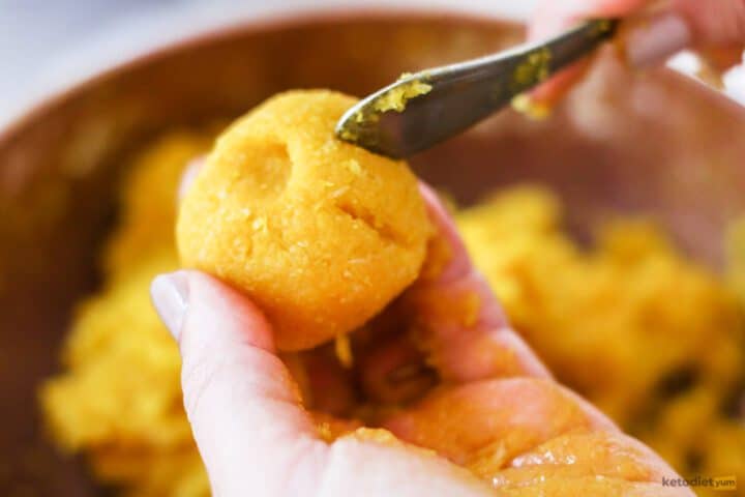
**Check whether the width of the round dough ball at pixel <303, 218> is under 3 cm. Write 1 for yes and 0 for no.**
0

